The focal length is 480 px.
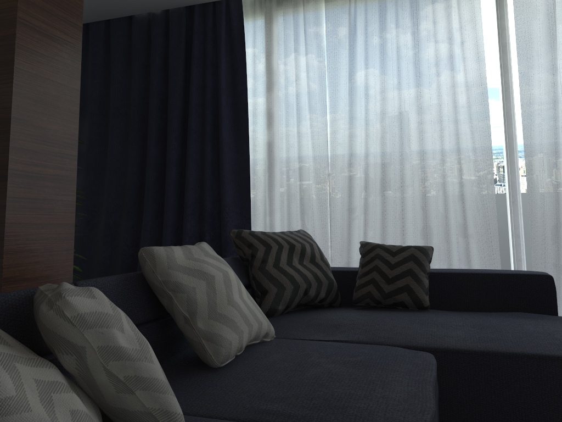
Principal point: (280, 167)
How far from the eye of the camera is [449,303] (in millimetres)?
2594

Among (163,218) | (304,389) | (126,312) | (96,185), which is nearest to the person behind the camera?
(304,389)

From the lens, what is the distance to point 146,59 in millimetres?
4097

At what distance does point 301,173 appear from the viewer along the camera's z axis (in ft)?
11.7

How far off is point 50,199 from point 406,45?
8.39 feet

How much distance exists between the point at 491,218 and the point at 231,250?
1.83 meters

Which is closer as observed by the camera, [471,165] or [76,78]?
[76,78]

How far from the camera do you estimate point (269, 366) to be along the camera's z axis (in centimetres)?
151

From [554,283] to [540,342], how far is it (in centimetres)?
76

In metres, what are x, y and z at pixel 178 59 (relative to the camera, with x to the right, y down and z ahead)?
(-0.83, -0.88, 3.93)

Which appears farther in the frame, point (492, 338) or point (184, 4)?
point (184, 4)

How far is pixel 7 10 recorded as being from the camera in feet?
7.88

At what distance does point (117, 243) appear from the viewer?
3.97 meters

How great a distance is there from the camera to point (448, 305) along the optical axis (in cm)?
259

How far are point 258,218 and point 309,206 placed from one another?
0.41 meters

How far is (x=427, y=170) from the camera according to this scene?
331cm

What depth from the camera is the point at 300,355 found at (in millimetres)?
1639

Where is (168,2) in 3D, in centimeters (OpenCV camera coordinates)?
(-91, -133, 390)

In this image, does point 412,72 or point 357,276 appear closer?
point 357,276

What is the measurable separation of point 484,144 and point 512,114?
0.96 ft

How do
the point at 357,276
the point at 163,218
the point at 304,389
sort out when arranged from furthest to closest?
the point at 163,218, the point at 357,276, the point at 304,389

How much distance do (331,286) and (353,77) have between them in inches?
62.5

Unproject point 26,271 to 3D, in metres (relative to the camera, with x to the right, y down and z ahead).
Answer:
(-1.24, 0.50, 2.36)
